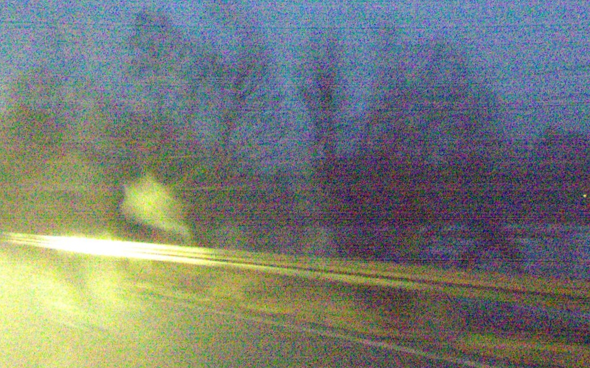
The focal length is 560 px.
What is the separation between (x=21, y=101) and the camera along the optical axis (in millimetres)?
78317

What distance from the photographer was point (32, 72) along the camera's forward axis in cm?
8041

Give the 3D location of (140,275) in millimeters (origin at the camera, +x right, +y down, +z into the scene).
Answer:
(-3060, 1782, 11458)

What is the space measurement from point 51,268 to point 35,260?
1901 mm

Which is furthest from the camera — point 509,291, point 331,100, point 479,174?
point 331,100

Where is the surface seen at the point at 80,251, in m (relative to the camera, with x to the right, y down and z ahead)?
(-4.60, 1.43, 12.54)

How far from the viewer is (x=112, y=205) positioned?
62794 mm

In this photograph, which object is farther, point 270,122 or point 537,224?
point 270,122

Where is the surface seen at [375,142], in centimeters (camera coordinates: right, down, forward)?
(469, -237, 3220)

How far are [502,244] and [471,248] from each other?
4026 millimetres

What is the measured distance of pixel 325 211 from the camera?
1865 inches

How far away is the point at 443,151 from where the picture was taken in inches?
1369

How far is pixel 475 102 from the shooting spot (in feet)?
93.4

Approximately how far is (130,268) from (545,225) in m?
26.2

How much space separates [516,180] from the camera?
27.8m

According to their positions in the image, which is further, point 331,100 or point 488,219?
point 331,100

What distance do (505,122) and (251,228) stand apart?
48306 mm

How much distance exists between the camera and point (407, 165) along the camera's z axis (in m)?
31.0

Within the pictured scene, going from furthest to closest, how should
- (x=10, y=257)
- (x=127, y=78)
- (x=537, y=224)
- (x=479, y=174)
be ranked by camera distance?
(x=127, y=78), (x=537, y=224), (x=479, y=174), (x=10, y=257)

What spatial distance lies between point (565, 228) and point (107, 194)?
47.6 m

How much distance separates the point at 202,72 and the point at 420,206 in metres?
28.2

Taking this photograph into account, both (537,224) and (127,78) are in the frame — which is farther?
(127,78)

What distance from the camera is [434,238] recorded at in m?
35.8
